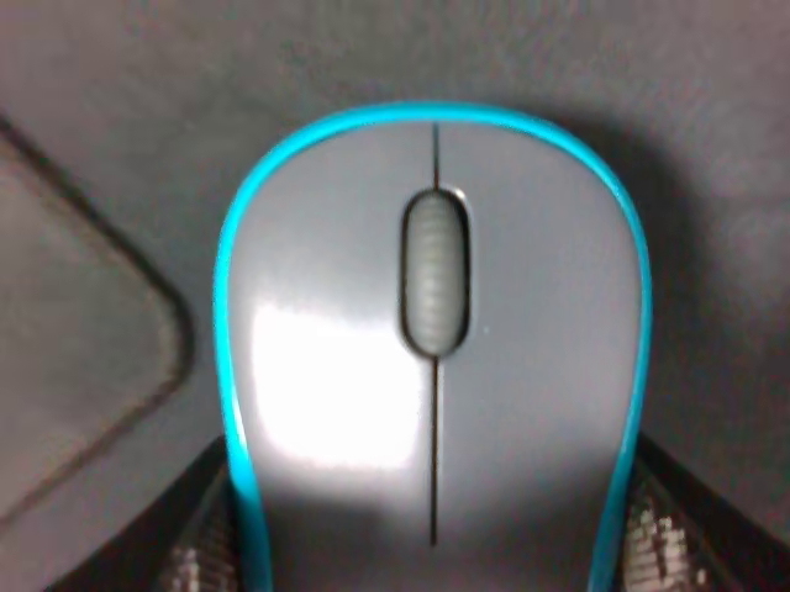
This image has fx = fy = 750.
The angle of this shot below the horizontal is 68°.
